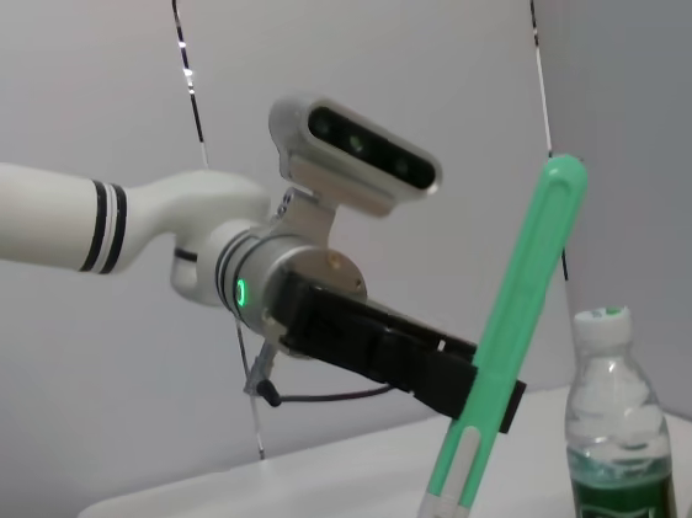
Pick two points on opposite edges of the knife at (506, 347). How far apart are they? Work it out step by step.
Actual span ≈ 2.1 cm
Edge pixels: (482, 339), (525, 354)
Span in the image = √((525 − 482)² + (354 − 339)²) = 46 px
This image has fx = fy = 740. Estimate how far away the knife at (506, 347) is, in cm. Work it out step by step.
Depth = focal length × actual span / span in the image = 740 × 2.1 / 46 = 33.8 cm
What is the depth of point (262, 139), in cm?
81.3
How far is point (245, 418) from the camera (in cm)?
84.7
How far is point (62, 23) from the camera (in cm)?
75.6
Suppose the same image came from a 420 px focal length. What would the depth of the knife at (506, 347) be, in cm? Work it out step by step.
Depth = focal length × actual span / span in the image = 420 × 2.1 / 46 = 19.2 cm
